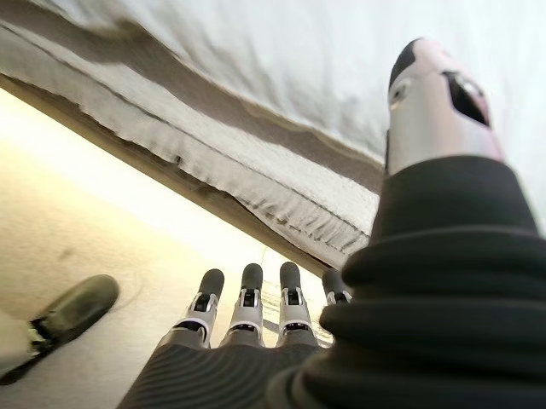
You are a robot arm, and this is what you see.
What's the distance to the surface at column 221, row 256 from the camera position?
42.8 cm
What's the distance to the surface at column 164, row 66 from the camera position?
22.7 cm
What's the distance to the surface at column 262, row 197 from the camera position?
30.2 cm
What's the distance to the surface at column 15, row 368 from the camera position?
30.3 cm
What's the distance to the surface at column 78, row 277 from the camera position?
35.1 cm
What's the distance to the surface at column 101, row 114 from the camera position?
28.2 cm
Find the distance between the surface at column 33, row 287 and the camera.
33.2 cm
